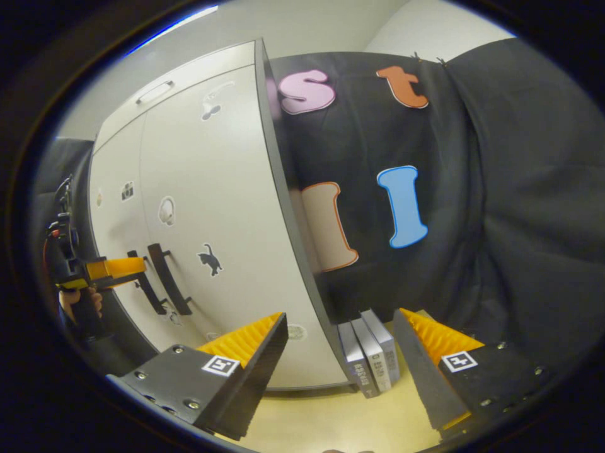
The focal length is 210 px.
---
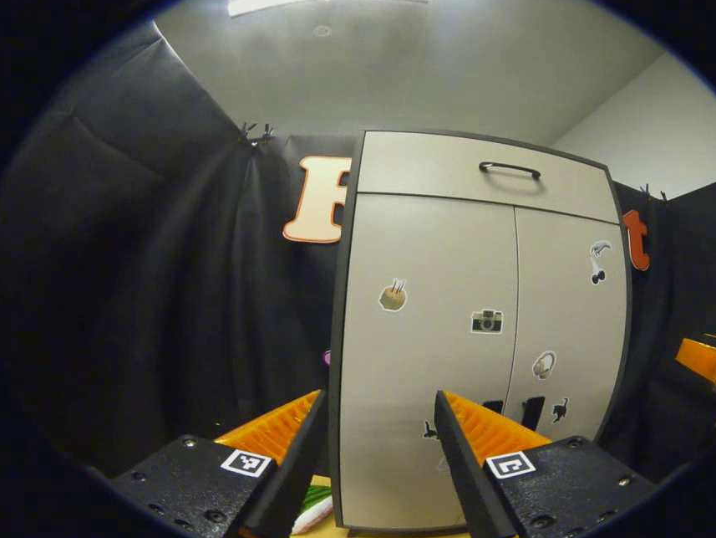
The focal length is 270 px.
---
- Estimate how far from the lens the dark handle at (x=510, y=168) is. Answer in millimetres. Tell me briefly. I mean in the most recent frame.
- The camera is 361 mm from the dark handle at (x=510, y=168).
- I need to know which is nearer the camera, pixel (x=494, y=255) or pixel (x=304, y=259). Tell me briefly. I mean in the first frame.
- Pixel (x=304, y=259) is nearer the lens.
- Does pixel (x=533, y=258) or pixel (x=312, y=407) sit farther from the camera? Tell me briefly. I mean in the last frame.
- Pixel (x=533, y=258) sits farther back.
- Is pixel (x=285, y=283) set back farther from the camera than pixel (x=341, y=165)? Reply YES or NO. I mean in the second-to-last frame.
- NO.
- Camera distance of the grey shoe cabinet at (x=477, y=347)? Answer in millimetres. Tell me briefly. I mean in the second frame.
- Somewhere near 309 mm.
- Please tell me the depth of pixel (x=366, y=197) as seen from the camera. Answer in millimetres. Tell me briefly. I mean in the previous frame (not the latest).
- 605 mm or so.
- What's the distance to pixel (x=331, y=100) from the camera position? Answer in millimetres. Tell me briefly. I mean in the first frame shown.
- 551 mm or so.
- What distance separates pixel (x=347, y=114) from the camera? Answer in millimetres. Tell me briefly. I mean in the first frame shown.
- 557 mm from the camera.
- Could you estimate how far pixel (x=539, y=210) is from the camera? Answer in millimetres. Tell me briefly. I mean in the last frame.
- The camera is 344 mm from pixel (x=539, y=210).
